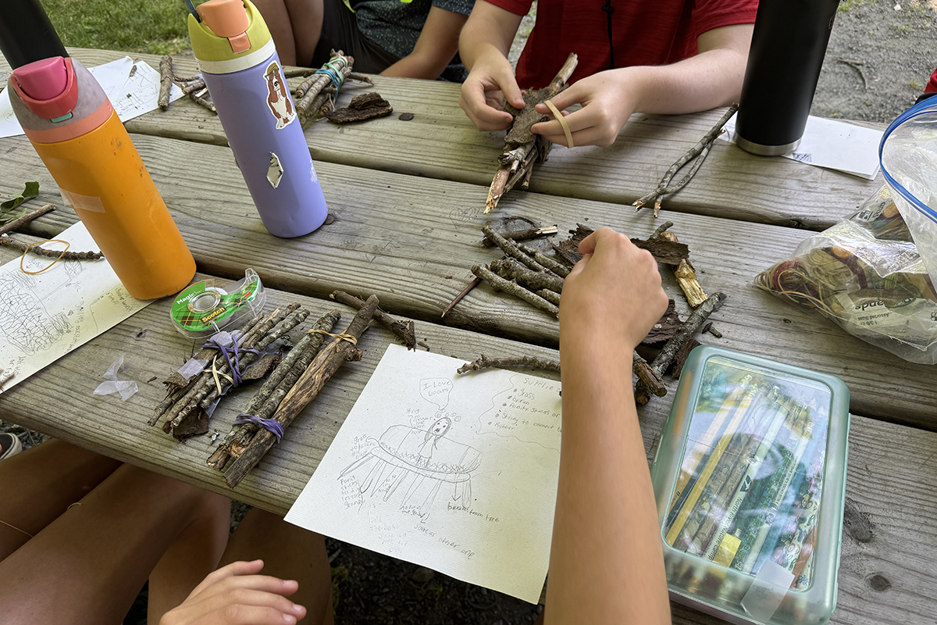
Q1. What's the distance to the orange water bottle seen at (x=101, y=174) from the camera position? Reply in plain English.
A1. I'd estimate 499 mm.

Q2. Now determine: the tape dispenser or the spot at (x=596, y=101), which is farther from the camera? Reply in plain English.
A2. My answer is the spot at (x=596, y=101).

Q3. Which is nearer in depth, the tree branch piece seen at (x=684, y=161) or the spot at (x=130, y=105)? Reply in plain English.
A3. The tree branch piece seen at (x=684, y=161).

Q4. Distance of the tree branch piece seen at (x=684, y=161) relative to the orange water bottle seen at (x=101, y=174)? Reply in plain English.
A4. Roughly 530 mm in a straight line.

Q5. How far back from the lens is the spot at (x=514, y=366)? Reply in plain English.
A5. Roughly 514 mm from the viewpoint.

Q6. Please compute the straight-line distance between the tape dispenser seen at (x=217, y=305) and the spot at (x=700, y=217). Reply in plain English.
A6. Estimated: 444 mm.

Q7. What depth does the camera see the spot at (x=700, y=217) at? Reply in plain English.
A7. Approximately 618 mm.

